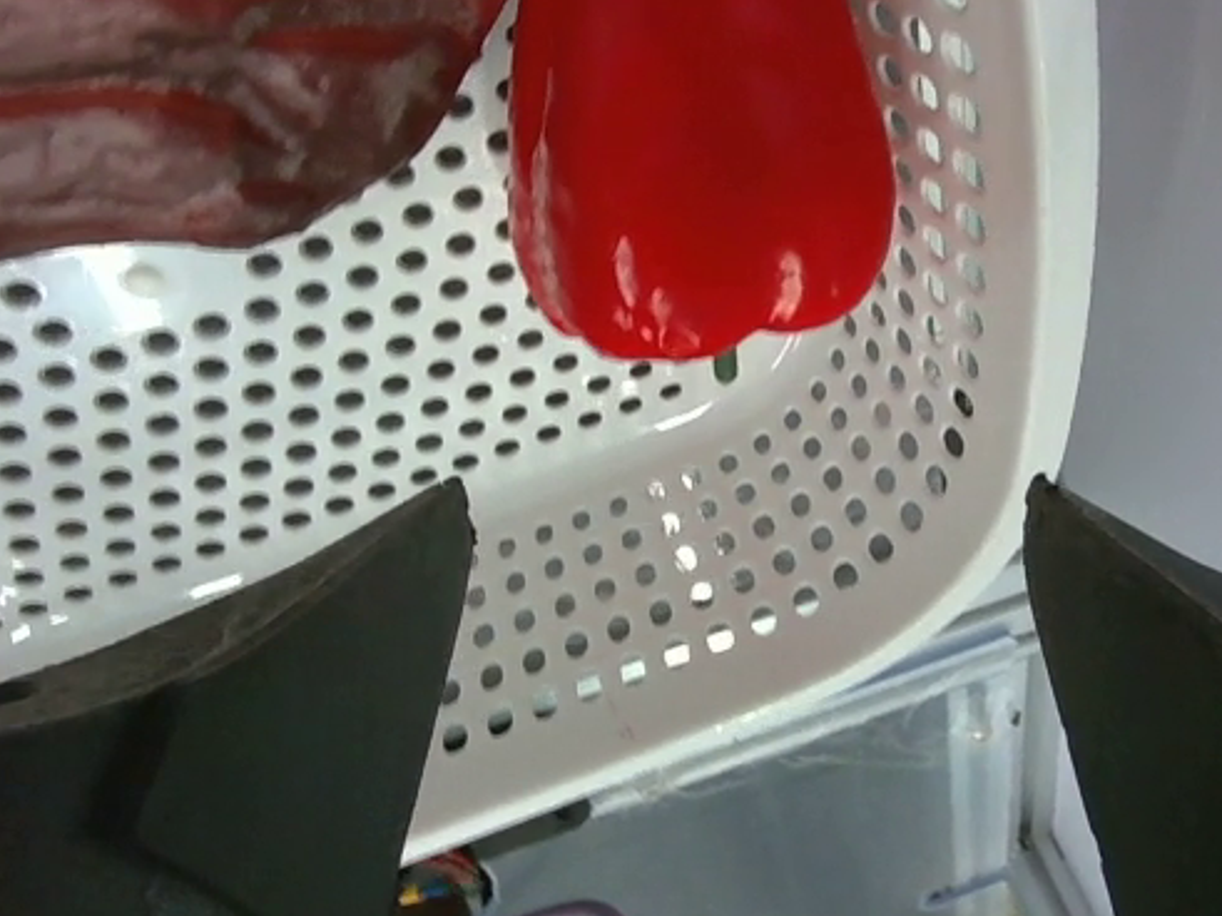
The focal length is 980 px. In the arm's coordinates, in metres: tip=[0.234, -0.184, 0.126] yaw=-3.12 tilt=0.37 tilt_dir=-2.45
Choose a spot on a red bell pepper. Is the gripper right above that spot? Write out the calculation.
Red bell pepper: pixel (703, 172)
Spot straight below the gripper: (690, 374)
Gap right in the image ~ 0.006 m
Gap up in the image ~ 0.036 m
Image right, in the arm's axes = (cos(yaw), sin(yaw)) = (cos(-3.12), sin(-3.12)) = (-1.000, -0.022)
Image up, in the arm's axes = (-sin(yaw), cos(yaw)) = (0.022, -1.000)
Move = gap right * image right + gap up * image up = 0.006 * (-1.000, -0.022) + 0.036 * (0.022, -1.000) = (-0.005, -0.036) m
Goal = tip + move = (0.234, -0.184) + (-0.005, -0.036) = (0.229, -0.220) m
Length of the move = sqrt((-0.005)**2 + (-0.036)**2) = 0.036 m
Lined up (within 0.02 m)? 0.036 >= 0.02, so no
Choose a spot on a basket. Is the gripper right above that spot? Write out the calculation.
Basket: pixel (708, 553)
Spot straight below the gripper: (690, 374)
Gap right in the image ~ 0.010 m
Gap up in the image ~ -0.090 m
Image right, in the arm's axes = (cos(yaw), sin(yaw)) = (cos(-3.12), sin(-3.12)) = (-1.000, -0.022)
Image up, in the arm's axes = (-sin(yaw), cos(yaw)) = (0.022, -1.000)
Move = gap right * image right + gap up * image up = 0.010 * (-1.000, -0.022) + (-0.090) * (0.022, -1.000) = (-0.012, 0.090) m
Goal = tip + move = (0.234, -0.184) + (-0.012, 0.090) = (0.222, -0.094) m
Length of the move = sqrt((-0.012)**2 + 0.090**2) = 0.091 m
Lined up (within 0.02 m)? 0.091 >= 0.02, so no
